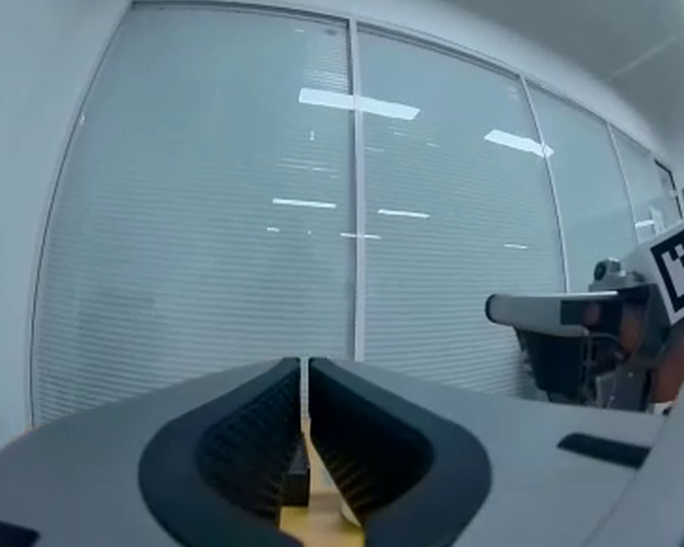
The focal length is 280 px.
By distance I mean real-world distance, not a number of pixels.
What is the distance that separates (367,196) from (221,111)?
0.63m

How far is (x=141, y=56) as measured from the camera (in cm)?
76.1

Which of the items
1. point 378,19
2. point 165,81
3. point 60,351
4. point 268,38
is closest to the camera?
point 60,351

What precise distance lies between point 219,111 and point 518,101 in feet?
5.24

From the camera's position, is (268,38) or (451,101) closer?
(268,38)

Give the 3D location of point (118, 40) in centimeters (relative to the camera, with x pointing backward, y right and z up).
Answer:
(-72.6, -95.3, 98.7)

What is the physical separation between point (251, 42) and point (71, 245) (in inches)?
42.36

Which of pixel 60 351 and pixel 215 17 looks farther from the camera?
pixel 215 17

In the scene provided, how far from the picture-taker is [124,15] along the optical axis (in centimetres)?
71.6

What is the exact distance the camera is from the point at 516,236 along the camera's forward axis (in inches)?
46.45

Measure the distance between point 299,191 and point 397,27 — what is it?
1061 millimetres

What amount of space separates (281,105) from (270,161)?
0.25 meters

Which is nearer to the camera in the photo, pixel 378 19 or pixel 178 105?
pixel 178 105

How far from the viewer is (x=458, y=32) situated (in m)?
1.25

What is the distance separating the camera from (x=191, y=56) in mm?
825

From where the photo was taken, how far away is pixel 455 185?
1100 mm

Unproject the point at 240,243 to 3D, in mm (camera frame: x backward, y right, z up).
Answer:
(-857, -324, 91)

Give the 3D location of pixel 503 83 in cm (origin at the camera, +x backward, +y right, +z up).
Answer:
(-130.4, 97.0, 104.4)

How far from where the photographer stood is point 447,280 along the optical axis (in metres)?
1.05

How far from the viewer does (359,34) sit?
1.05m

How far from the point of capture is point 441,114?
112.6 cm

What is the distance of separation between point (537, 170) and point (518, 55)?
914mm

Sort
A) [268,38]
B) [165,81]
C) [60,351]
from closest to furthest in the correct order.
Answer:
[60,351] < [165,81] < [268,38]
